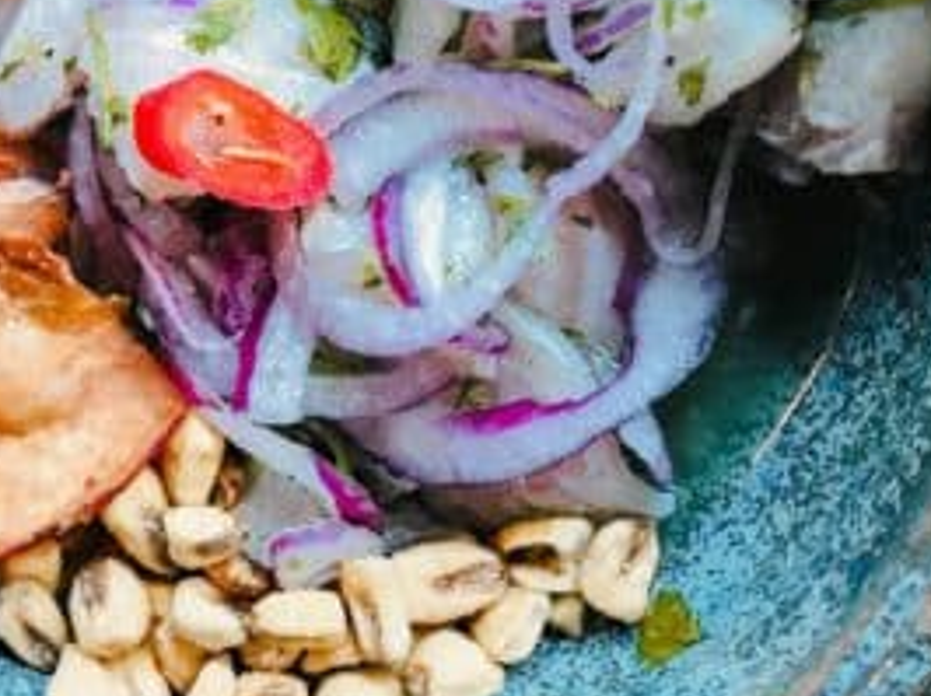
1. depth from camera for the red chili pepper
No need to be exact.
It's about 43 cm away.
